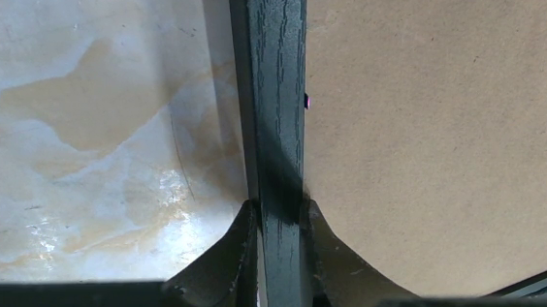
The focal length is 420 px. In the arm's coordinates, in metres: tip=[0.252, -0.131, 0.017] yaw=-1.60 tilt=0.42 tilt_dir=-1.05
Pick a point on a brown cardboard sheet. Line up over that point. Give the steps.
Brown cardboard sheet: at (496, 47)
Where the gripper would land: (281, 211)
Error right in the picture ≈ 0.076 m
Error up in the picture ≈ 0.051 m
Picture right, in the arm's axes = (cos(yaw), sin(yaw)) = (cos(-1.60), sin(-1.60)) = (-0.029, -1.000)
Picture up, in the arm's axes = (-sin(yaw), cos(yaw)) = (1.000, -0.029)
Move = error right × picture right + error up × picture up = 0.076 × (-0.029, -1.000) + 0.051 × (1.000, -0.029) = (0.049, -0.077) m
New position = tip + move = (0.252, -0.131) + (0.049, -0.077) = (0.301, -0.208) m
Length of the move = √(0.049² + (-0.077)²) = 0.091 m
Already lined up (within 0.02 m)? 0.091 ≥ 0.02, so no
